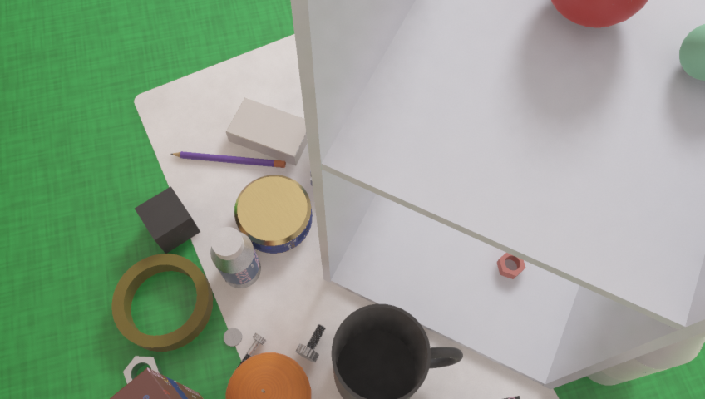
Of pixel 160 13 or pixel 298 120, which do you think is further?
pixel 160 13

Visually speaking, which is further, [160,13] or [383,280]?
[160,13]

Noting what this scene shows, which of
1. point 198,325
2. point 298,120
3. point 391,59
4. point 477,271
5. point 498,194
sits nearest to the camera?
point 498,194

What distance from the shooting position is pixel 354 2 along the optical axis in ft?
1.068

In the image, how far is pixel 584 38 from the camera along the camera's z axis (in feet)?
1.478

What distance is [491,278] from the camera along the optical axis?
666 mm

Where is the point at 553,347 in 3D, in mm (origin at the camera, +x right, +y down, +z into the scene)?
(210, 155, 637)

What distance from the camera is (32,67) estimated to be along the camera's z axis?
783 millimetres

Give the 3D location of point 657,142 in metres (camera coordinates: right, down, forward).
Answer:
(0.208, -0.039, 0.416)

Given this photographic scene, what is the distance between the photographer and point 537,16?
0.458 metres

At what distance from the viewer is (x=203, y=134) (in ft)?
2.444

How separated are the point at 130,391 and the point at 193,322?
0.176 meters

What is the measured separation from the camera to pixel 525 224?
0.390 meters

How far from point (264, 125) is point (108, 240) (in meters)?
0.221

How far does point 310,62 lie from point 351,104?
0.111 m

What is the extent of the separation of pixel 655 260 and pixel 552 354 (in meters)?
0.281

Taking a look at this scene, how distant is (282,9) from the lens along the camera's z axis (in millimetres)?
825
